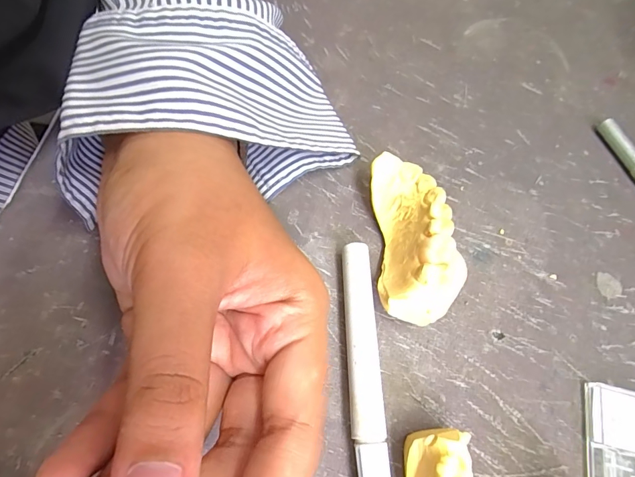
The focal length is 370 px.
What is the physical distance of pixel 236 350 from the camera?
11.7cm

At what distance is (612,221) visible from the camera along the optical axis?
17.4 centimetres

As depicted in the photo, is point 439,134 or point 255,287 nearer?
point 255,287

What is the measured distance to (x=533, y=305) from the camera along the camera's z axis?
157mm

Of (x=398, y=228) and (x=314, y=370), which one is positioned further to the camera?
(x=398, y=228)

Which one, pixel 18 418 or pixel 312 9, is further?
pixel 312 9

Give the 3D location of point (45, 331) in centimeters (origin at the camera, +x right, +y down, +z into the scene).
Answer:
(-11.0, 3.8, 15.2)

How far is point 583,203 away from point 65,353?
236 millimetres

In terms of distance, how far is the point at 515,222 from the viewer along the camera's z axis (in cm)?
17.3

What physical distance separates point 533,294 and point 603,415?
48 mm

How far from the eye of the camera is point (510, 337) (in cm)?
15.1

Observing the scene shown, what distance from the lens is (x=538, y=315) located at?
0.510 ft

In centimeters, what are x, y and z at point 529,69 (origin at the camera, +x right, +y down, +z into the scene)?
(12.0, -9.6, 21.3)

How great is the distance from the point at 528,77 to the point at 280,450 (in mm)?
225

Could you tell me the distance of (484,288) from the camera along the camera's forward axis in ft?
0.53

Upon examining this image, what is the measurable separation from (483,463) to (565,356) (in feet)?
0.17

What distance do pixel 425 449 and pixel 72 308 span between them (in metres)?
0.14

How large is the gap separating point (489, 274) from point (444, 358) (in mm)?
42

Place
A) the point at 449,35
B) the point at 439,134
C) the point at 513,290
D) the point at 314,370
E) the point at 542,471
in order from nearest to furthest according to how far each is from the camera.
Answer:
the point at 314,370, the point at 542,471, the point at 513,290, the point at 439,134, the point at 449,35

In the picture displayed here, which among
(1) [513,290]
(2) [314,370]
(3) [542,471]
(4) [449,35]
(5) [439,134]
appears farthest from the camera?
(4) [449,35]

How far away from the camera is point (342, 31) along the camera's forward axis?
0.739 feet

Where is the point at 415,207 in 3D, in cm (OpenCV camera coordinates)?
(4.1, -1.3, 15.6)

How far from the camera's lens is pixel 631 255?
6.53 inches
